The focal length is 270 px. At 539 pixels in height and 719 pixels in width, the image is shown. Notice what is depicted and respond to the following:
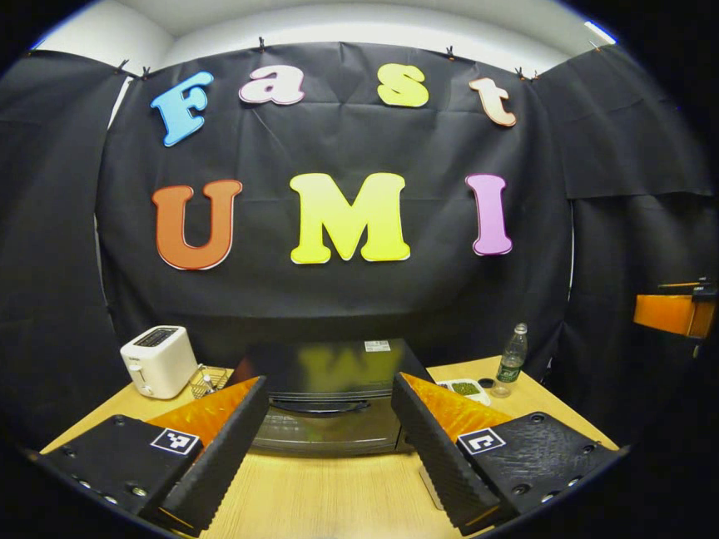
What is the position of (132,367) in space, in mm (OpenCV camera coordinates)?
(-481, 246, 376)

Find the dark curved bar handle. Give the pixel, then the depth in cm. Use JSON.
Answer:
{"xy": [319, 407], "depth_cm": 29.7}

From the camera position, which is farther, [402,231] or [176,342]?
[402,231]

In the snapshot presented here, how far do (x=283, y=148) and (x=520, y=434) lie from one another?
784 mm

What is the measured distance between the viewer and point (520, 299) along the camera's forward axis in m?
0.78

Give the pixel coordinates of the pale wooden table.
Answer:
[314,501]

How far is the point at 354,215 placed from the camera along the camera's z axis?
2.275 ft

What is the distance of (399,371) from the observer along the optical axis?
1.241 feet

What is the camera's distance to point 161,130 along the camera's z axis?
570 mm

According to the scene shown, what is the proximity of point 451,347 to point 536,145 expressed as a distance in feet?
2.93

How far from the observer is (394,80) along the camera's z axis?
663 mm

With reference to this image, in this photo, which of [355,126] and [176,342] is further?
[355,126]

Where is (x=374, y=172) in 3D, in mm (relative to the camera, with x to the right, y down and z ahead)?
(47, -305, 693)

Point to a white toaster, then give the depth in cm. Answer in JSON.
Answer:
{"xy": [159, 361], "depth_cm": 41.1}

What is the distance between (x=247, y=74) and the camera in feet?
1.94

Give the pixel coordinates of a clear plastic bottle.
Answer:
(512, 359)

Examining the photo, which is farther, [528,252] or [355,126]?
[528,252]

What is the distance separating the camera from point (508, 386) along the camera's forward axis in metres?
0.47

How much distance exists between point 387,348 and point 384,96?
80.6cm

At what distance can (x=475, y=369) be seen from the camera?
24.89 inches

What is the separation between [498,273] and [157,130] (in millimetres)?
1234
